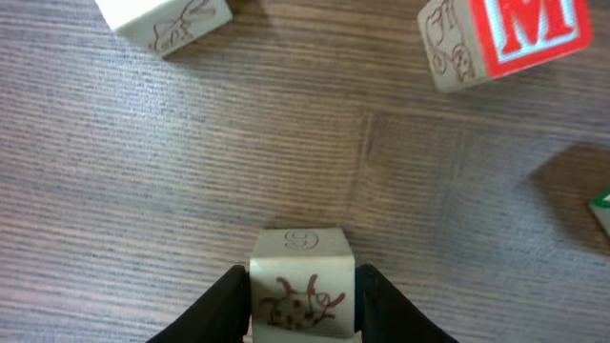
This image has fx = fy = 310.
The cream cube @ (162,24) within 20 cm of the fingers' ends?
Yes
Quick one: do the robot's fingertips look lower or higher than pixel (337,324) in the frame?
Higher
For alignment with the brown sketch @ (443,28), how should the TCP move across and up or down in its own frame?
Right by 4.4 cm and up by 7.1 cm
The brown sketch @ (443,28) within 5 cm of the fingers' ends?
No
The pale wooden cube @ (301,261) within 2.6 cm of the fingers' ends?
Yes
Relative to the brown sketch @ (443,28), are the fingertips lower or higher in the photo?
Lower
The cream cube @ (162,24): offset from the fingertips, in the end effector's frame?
Left by 4.1 cm, up by 7.2 cm and forward by 2.9 cm
